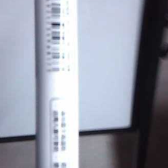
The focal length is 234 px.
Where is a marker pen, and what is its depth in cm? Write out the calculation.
Pixel: (56, 96)
Endpoints: (35, 91), (78, 91)
Span in pixels = 78 - 35 = 43 px
Actual span ≈ 1.4 cm
Distance from the camera = focal length * actual span / span in pixels = 234 * 1.4 / 43 = 7.6 cm
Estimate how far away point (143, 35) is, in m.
0.37
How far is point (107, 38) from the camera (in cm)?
37.2
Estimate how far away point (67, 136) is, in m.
0.08
